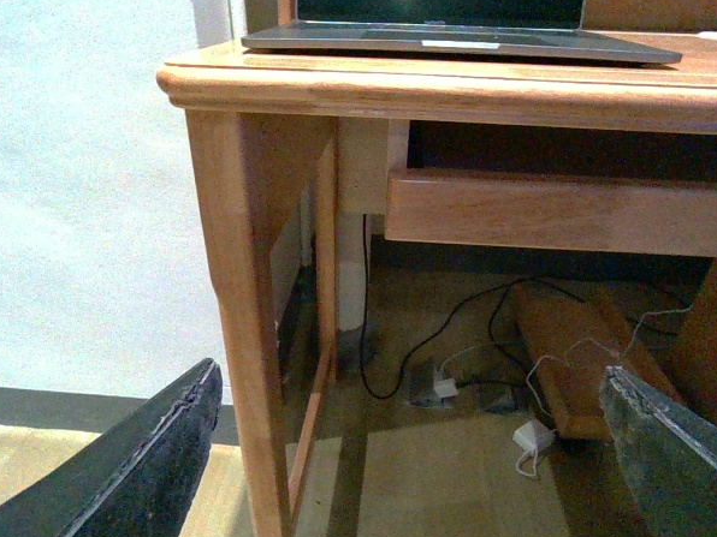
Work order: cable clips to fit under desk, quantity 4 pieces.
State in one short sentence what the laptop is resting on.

The laptop is on the wooden desk.

What depth does the camera see the spot at pixel x=43, y=451 at (millimeters)? Return JSON.

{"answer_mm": 897}

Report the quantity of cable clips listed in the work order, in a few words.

4 pieces

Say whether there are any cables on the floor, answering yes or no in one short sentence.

Yes, there are cables on the floor.

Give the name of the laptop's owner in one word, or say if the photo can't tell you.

Unknown

Depth estimate for the spot at pixel x=355, y=254, please. (Unit: millimeters) Return JSON.

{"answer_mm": 960}

Estimate depth: the table leg at x=249, y=334. (Unit: millimeters) Return JSON.

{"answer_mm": 407}

